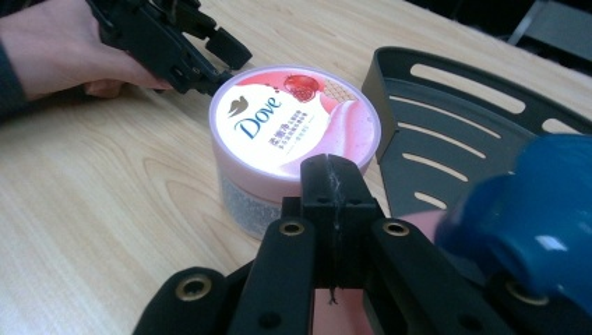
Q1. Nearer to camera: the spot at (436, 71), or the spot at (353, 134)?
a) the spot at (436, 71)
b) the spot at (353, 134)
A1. b) the spot at (353, 134)

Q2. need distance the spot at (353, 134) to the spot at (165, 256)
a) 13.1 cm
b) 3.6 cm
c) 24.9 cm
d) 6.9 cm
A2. a) 13.1 cm

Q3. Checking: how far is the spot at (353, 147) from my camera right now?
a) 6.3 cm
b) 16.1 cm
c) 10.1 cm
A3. b) 16.1 cm

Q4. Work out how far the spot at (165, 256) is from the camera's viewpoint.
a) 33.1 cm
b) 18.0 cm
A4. b) 18.0 cm

